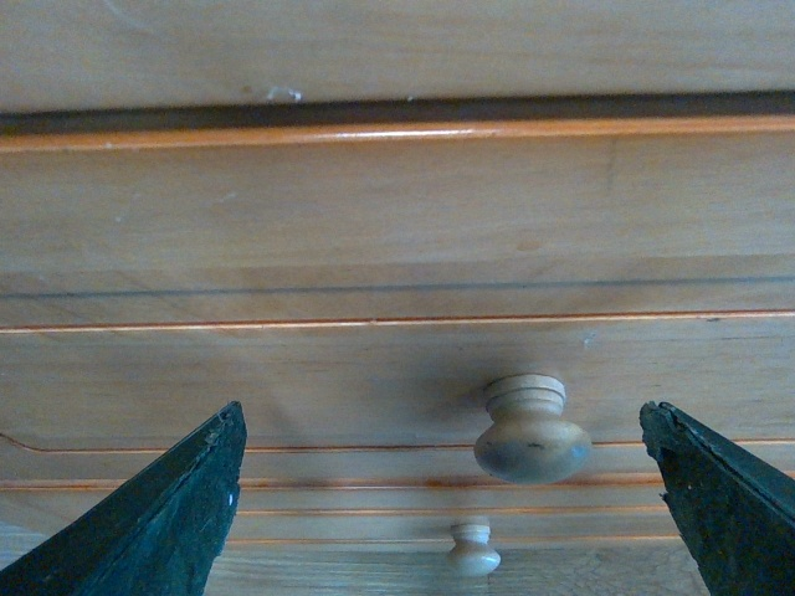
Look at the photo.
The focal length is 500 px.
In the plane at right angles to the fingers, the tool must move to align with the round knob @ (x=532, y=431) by 0.7 in to the right and 0.0 in down.
